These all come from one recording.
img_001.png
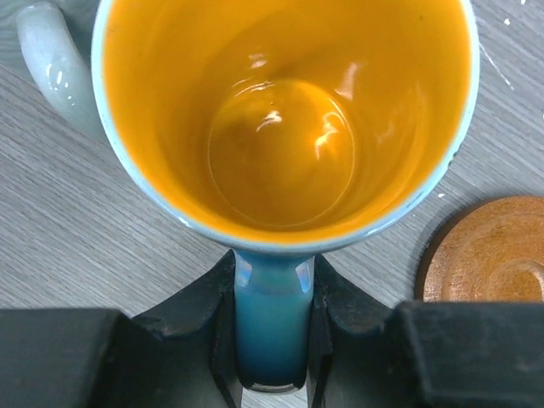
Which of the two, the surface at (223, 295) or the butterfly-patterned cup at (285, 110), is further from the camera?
the butterfly-patterned cup at (285, 110)
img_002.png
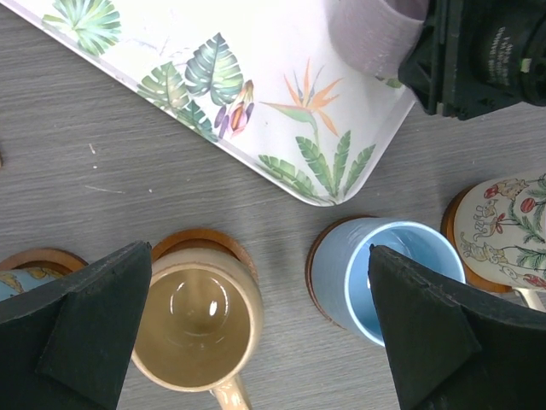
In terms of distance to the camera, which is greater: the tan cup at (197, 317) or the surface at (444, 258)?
the tan cup at (197, 317)
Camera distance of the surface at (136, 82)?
34.3 centimetres
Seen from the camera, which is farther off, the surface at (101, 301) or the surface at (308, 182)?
the surface at (308, 182)
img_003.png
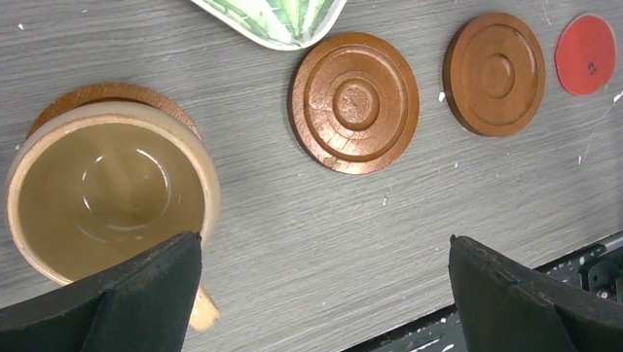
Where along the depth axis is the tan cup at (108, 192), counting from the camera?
27.0 centimetres
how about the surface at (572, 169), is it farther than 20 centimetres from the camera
yes
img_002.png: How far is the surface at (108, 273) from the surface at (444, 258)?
24.8 centimetres
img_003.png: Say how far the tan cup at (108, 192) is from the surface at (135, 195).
1.6 centimetres
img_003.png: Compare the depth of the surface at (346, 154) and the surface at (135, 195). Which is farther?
the surface at (346, 154)
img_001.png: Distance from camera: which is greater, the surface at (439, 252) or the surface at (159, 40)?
the surface at (439, 252)
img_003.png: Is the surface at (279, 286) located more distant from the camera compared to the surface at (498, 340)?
yes
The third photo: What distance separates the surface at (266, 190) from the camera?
32.0 centimetres
